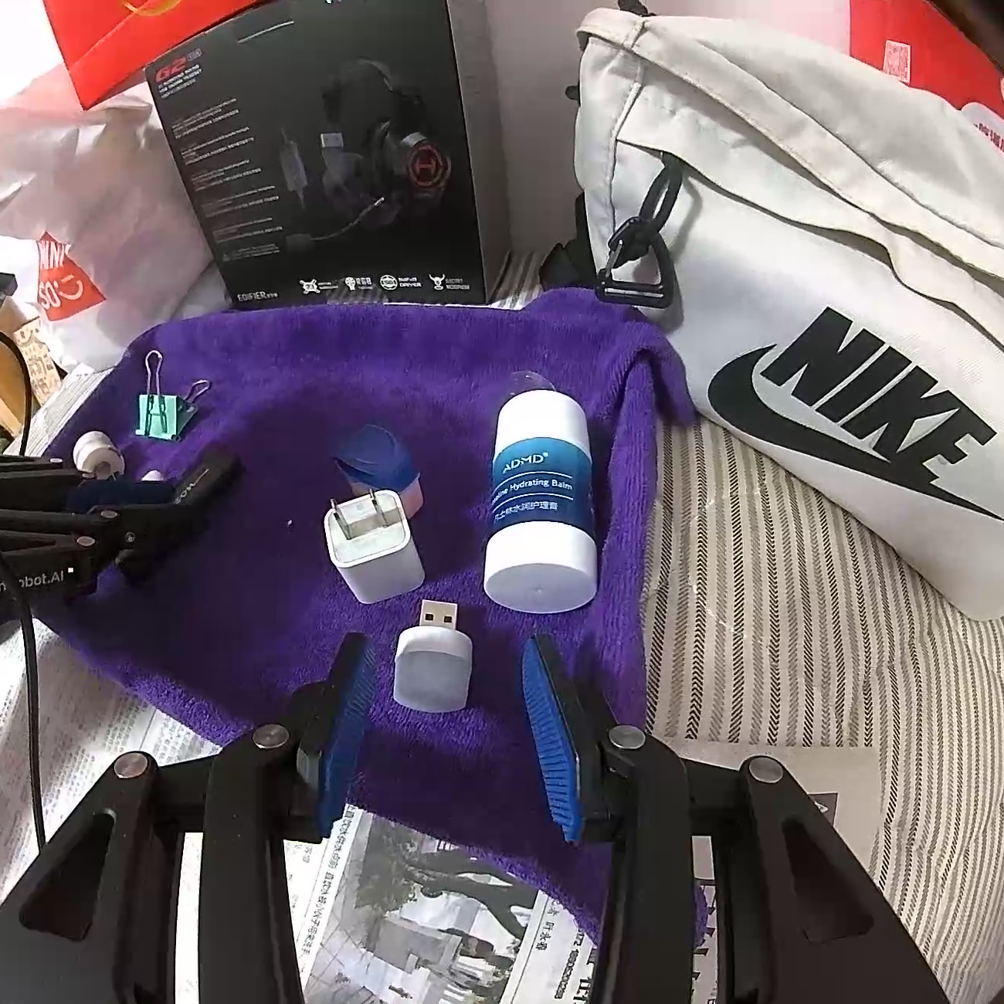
Could a parallel gripper set to 4 cm close around the white USB plug?
=> Yes.
camera to the white USB plug distance pls
Answer in centimetres.
=> 13 cm.
